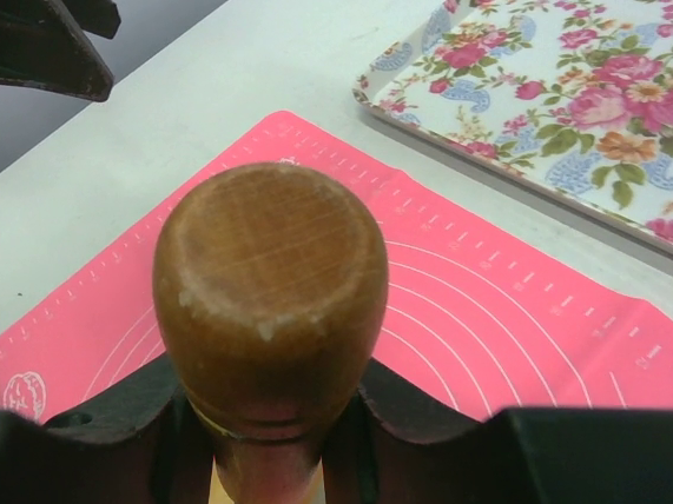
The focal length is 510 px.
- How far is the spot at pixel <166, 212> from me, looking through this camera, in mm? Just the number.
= 345
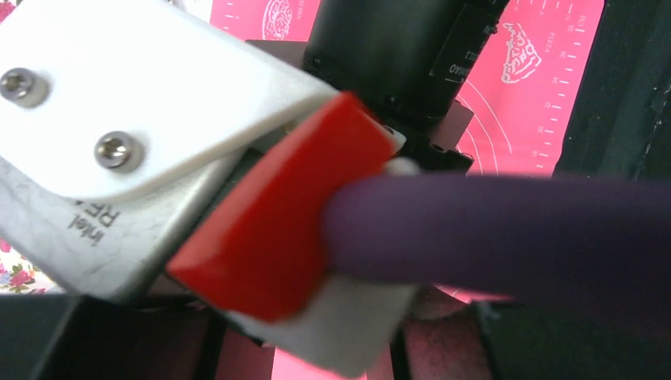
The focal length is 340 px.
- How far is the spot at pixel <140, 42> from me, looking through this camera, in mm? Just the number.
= 52
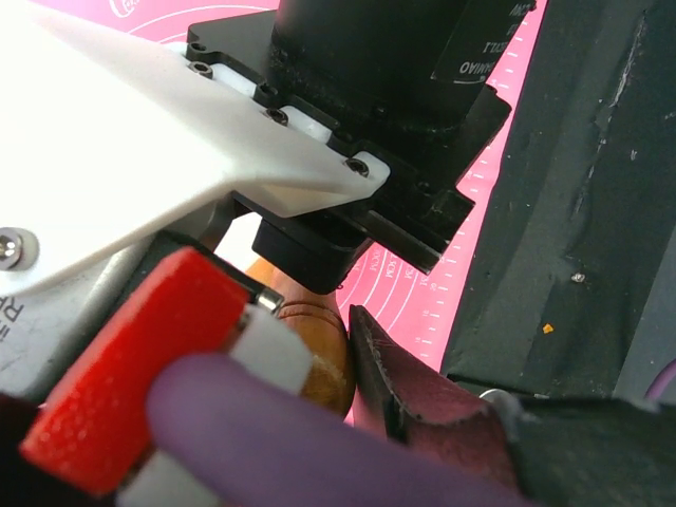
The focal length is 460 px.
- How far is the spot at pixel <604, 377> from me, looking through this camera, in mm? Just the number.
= 332
